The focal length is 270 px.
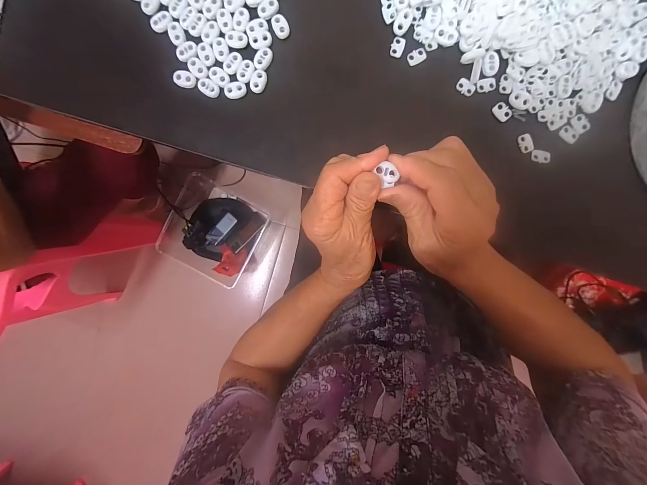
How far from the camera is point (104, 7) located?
1.293 ft

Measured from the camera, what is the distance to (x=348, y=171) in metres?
0.196

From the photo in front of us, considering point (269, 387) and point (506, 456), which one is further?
point (269, 387)

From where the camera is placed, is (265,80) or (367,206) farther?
(265,80)

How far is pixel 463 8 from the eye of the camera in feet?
0.856

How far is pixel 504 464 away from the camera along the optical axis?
18.5cm

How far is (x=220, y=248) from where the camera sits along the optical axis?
1047 millimetres

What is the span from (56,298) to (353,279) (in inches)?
40.14

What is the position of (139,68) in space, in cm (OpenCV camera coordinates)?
(-31.0, -29.2, 45.8)

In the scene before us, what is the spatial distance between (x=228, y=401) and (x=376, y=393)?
145 mm

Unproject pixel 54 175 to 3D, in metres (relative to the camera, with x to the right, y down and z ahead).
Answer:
(-0.606, -0.152, 0.614)

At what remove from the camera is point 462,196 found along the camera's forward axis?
7.16 inches

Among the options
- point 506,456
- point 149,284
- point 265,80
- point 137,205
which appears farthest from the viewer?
point 149,284

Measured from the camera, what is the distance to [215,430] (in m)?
0.241

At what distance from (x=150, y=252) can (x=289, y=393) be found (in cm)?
108.8

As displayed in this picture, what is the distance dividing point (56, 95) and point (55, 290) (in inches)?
27.98

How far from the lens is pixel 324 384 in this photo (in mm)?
266

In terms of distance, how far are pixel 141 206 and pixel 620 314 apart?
1.369 metres

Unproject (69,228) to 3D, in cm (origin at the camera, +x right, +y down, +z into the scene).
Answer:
(-63.9, -3.5, 68.7)

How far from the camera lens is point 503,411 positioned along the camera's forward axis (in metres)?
0.221

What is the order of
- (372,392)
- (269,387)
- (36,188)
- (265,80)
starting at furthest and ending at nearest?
(36,188), (269,387), (265,80), (372,392)

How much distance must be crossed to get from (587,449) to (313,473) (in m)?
0.201

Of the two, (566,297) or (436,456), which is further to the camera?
(566,297)
